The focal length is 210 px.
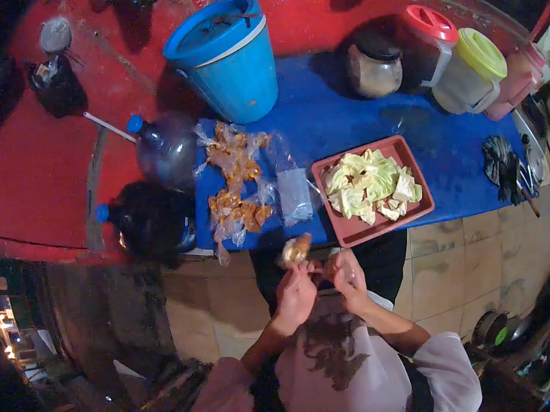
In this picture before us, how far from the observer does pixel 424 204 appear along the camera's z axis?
41.6 centimetres

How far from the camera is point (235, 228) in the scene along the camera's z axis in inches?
19.85

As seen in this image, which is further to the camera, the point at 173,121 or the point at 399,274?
the point at 173,121

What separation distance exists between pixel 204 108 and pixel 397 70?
584 mm

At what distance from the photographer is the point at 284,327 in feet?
1.13

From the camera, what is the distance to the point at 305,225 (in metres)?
0.48

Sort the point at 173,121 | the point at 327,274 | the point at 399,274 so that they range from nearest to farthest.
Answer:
the point at 327,274
the point at 399,274
the point at 173,121

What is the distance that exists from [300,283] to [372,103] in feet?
1.66

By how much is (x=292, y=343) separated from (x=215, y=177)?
16.88 inches

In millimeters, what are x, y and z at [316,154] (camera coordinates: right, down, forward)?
(101, -124, 500)

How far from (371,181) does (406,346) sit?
1.268ft

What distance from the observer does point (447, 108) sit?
419mm

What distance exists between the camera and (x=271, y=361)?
30.8 centimetres

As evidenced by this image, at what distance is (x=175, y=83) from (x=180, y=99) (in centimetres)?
8.5

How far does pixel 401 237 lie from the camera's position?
0.56 meters

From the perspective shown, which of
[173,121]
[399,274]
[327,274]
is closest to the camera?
[327,274]

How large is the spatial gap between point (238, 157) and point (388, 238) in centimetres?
48.8

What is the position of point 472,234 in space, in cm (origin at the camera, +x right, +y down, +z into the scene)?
(111.0, 17.8, 80.1)

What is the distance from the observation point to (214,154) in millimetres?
533

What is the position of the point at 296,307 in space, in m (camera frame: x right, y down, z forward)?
(0.034, 0.176, 0.337)

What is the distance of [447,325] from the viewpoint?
33.00 inches

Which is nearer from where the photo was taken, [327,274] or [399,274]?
[327,274]
